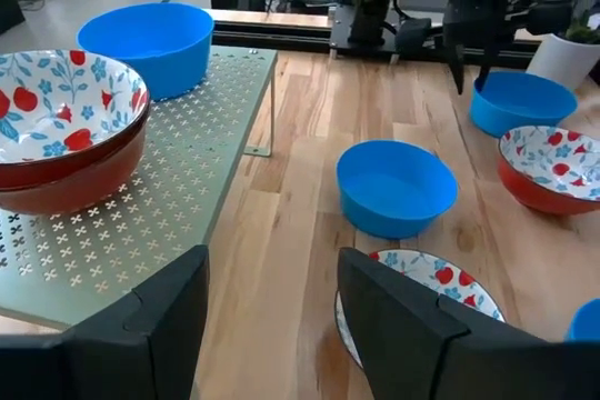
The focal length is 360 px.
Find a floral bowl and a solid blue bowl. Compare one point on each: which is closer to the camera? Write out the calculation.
Floral bowl: at (423, 267), depth: about 29.9 cm
Solid blue bowl: at (522, 100), depth: about 52.7 cm
Comparison: 29.9 < 52.7
Answer: floral bowl
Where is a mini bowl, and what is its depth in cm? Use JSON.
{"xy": [549, 160], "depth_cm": 41.4}
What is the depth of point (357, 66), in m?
0.636
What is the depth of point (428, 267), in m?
0.298
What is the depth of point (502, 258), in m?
0.356
